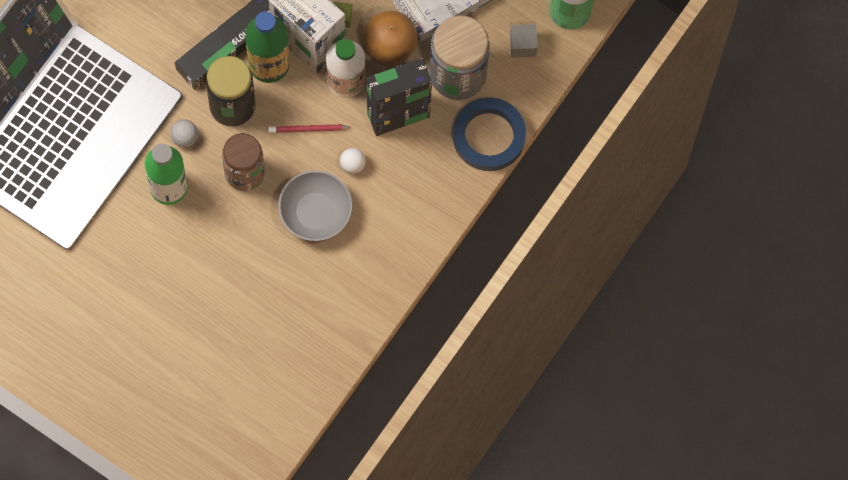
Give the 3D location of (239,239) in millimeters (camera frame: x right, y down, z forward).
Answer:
(-282, -1, 4924)

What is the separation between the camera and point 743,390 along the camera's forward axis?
5.602m

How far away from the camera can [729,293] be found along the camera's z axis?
5.651 metres

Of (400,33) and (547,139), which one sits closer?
(400,33)

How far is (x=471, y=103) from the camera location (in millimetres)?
4966

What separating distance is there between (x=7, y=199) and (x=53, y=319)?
201 millimetres

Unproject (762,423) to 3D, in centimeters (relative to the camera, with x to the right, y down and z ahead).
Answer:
(58.8, 31.9, 558.6)

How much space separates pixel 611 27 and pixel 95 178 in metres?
0.838

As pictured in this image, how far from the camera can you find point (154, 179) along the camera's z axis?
189.90 inches

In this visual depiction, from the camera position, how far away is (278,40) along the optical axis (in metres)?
4.857

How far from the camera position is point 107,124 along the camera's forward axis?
4959 millimetres

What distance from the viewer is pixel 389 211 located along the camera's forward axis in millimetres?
4941

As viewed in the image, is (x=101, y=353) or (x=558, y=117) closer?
(x=101, y=353)

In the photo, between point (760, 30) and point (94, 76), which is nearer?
point (94, 76)

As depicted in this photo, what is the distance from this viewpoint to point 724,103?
18.861 ft

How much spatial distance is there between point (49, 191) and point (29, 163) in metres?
0.055

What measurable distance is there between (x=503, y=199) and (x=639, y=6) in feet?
1.447

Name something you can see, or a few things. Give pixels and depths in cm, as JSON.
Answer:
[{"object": "jar", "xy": [243, 162], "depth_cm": 484.2}, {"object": "cube", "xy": [523, 40], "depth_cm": 498.1}]
